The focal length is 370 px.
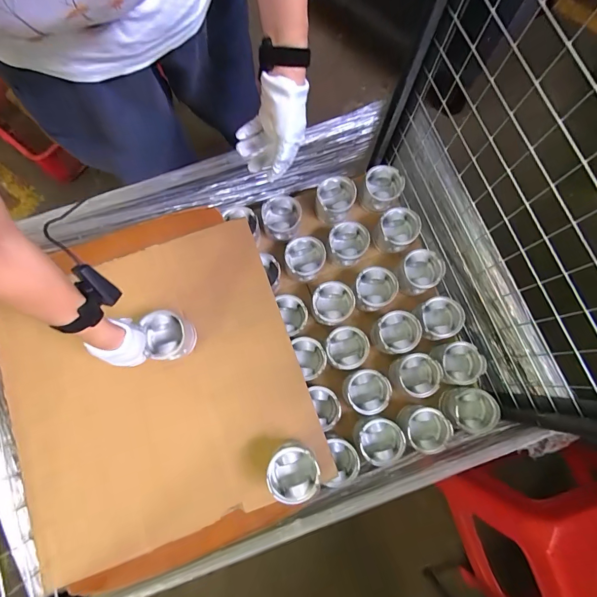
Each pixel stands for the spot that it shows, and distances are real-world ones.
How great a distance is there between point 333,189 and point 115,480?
30.29 inches

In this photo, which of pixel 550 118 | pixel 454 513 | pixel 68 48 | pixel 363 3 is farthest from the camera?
pixel 363 3

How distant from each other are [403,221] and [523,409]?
473mm

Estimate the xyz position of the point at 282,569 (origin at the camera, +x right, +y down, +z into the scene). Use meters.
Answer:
(-0.045, 0.784, 1.065)

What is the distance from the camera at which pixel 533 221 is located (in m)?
0.56

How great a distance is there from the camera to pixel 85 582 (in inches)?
26.08

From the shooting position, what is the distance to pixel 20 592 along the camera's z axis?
2.060 feet

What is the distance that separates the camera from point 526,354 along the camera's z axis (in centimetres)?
69.1

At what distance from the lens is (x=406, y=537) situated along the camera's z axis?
1.02 m

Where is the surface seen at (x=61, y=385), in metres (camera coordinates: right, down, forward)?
(-0.467, 0.171, 0.724)

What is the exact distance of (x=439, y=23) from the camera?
0.59 metres

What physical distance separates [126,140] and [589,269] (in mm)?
688

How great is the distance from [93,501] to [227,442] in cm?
26.0

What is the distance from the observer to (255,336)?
76.9 cm

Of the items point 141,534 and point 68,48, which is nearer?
point 68,48

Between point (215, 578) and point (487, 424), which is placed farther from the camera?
point (215, 578)

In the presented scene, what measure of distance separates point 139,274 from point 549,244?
0.75 meters

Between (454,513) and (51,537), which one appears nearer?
(51,537)

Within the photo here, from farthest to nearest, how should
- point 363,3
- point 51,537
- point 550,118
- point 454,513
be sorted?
point 363,3 → point 454,513 → point 51,537 → point 550,118

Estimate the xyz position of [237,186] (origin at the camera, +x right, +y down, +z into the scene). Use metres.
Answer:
(-0.141, -0.258, 0.849)

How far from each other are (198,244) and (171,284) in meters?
0.10

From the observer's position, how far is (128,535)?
26.63 inches

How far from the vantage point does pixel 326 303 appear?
33.15 inches
